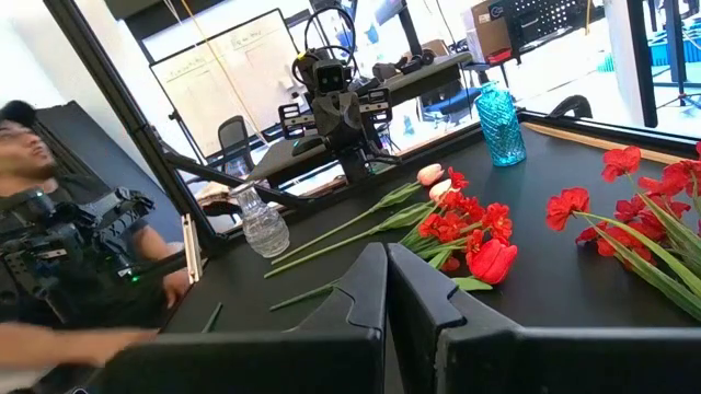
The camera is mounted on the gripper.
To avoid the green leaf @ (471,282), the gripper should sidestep left.
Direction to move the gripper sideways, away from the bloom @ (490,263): left.
